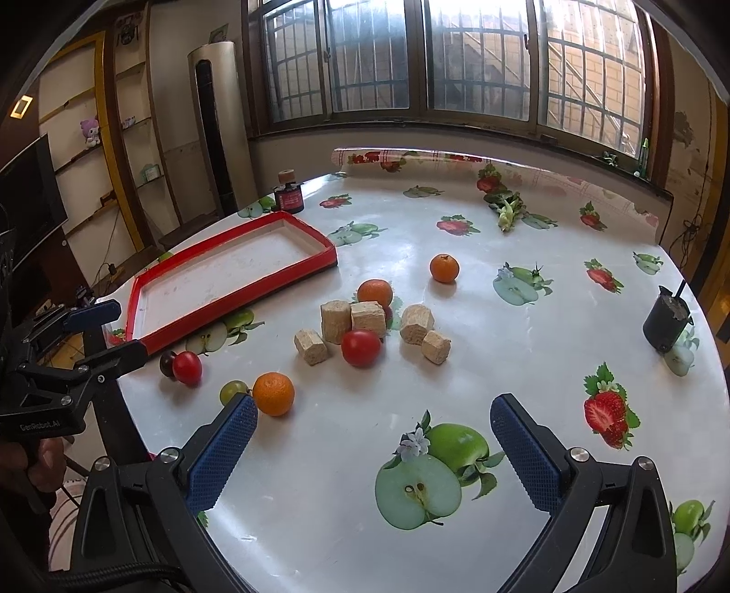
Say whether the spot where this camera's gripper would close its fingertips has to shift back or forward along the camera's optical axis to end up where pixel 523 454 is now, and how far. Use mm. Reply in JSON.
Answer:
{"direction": "back", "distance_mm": 54}

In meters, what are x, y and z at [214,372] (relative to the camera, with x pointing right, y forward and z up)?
(-0.159, 0.246, -0.058)

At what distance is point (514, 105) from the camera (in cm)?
102.5

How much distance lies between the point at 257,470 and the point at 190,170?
242.4cm

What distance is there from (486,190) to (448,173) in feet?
0.348

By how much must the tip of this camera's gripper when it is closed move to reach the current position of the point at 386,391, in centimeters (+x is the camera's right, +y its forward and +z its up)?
(1.0, 9.7, -2.7)

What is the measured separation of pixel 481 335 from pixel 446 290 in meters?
0.077

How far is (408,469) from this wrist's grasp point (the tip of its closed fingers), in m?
0.089

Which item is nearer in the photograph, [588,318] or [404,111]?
[588,318]

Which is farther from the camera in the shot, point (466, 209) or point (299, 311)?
point (466, 209)

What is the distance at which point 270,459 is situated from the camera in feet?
0.597

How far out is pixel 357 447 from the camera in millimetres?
190

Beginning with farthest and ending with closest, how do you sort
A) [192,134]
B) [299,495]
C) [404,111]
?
[192,134]
[404,111]
[299,495]

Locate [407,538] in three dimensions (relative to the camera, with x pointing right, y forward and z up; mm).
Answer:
(22, 137, -144)

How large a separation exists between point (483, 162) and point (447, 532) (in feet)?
2.159

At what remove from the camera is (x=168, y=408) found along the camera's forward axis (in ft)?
0.692

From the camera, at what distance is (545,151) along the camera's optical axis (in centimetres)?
94.5

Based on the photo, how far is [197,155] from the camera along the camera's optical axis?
168.6 centimetres

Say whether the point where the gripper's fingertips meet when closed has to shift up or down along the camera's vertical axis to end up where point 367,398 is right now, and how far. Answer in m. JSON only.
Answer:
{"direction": "down", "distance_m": 0.032}

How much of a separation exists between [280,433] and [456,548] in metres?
0.156

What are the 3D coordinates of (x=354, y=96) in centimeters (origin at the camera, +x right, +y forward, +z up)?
(-12.1, 145.5, 145.4)

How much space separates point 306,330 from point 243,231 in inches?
12.34

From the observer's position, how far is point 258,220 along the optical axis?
18.24 inches

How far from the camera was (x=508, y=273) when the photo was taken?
33.9cm

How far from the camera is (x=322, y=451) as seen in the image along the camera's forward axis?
188 mm

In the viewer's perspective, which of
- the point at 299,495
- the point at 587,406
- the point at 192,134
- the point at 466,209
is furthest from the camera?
the point at 192,134

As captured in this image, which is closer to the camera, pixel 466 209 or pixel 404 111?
pixel 466 209
